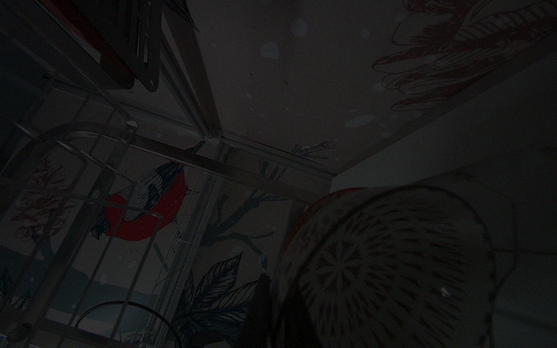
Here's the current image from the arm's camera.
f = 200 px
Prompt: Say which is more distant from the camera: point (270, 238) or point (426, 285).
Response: Point (270, 238), I'd say.

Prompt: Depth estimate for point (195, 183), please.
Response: I'd estimate 24.0 inches.

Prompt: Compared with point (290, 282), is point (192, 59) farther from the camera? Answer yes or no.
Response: yes

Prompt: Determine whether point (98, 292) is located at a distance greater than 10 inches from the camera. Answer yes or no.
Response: yes

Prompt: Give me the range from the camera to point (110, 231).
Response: Close to 22.2 inches.

